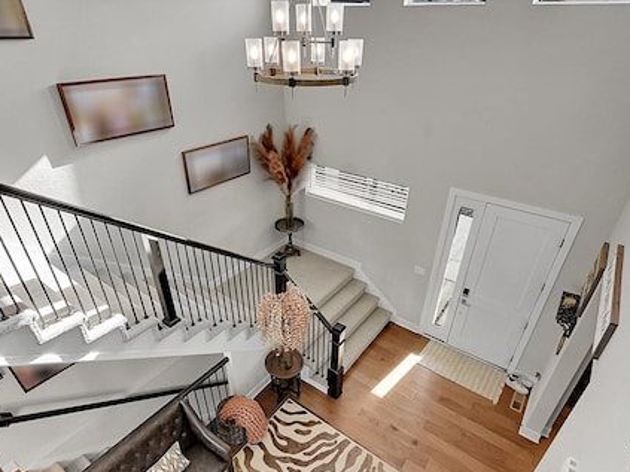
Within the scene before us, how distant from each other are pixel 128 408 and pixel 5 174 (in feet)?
9.01

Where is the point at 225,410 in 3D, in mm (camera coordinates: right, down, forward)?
(-927, 1812, 3836)

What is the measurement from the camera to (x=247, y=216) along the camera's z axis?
18.2 ft

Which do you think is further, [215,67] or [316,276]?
[316,276]

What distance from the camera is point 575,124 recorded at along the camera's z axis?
3.63m

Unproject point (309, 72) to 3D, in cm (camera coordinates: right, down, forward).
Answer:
(-5, -122, 302)

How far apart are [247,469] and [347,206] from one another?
137 inches

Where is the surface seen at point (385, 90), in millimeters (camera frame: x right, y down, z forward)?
(802, -1656, 4606)

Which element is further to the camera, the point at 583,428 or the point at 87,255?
the point at 87,255

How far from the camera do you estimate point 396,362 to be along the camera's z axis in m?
5.06

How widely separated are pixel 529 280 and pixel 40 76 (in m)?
5.08

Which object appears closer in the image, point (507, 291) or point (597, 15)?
point (597, 15)

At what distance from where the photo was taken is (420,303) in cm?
532

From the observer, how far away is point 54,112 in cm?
331

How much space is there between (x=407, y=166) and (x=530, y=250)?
1.69 m

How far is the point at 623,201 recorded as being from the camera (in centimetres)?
355

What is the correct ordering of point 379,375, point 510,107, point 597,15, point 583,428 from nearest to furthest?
point 583,428 < point 597,15 < point 510,107 < point 379,375

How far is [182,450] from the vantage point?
355 cm

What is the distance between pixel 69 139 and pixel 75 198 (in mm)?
523

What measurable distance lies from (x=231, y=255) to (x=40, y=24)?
2.26m

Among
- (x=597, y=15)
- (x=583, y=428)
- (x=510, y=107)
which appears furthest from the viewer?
(x=510, y=107)

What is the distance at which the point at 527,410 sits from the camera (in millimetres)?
4213

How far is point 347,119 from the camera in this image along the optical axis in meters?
5.03
